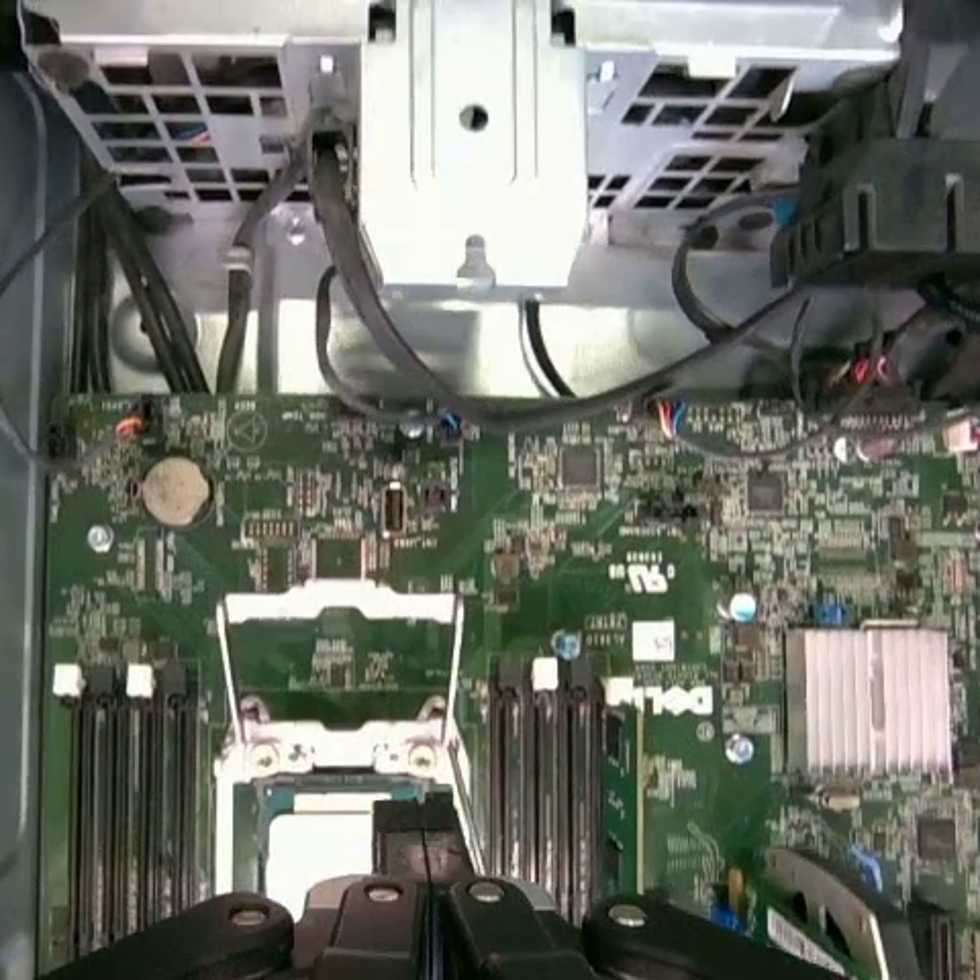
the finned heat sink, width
0.047 m

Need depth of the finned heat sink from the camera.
0.238 m

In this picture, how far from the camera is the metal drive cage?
0.174 m

